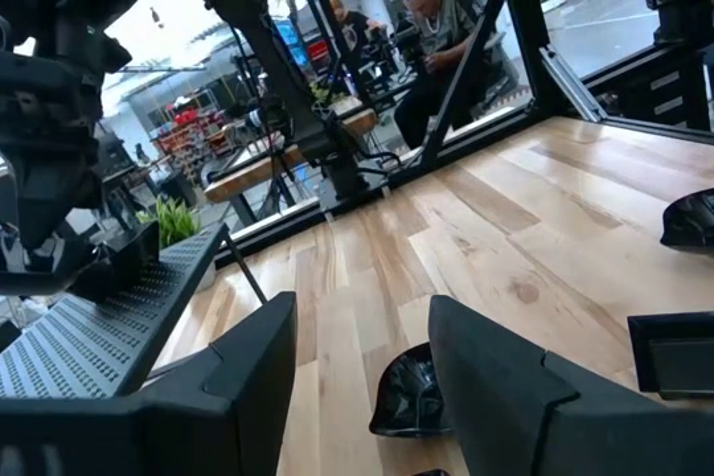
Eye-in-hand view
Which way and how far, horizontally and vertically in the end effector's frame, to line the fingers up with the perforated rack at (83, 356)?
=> Left 20.0 cm, down 13.7 cm
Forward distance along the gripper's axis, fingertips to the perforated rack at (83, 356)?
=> 17.7 cm
